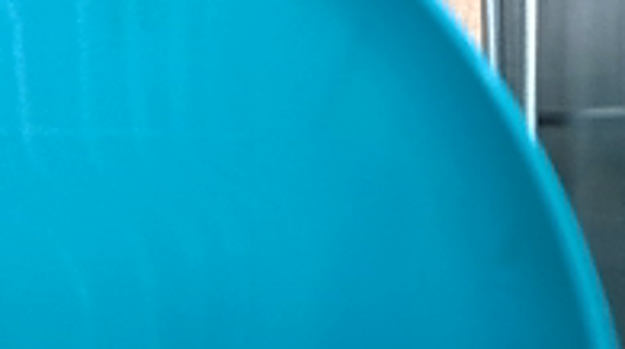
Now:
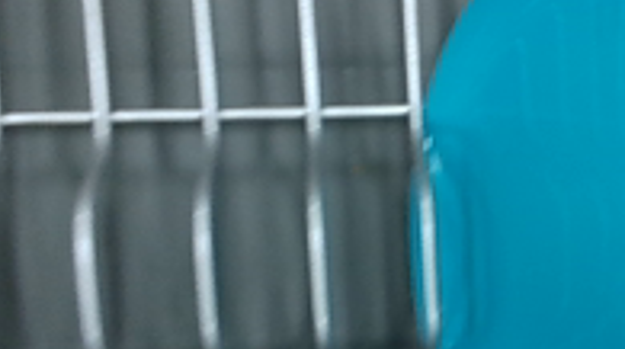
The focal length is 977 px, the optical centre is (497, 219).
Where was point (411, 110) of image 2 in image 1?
out of view
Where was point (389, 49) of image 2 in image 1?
out of view
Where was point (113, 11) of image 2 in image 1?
out of view
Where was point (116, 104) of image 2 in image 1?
out of view
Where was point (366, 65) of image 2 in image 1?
out of view
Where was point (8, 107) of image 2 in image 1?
out of view
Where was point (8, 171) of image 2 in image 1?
out of view
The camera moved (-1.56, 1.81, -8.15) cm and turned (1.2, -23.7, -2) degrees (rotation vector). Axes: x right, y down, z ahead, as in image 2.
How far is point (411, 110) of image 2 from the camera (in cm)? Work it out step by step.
In image 1: out of view, so can't triangulate
Estimated depth ≈ 29.9 cm
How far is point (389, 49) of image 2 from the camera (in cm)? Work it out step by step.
In image 1: out of view, so can't triangulate
Estimated depth ≈ 32.0 cm
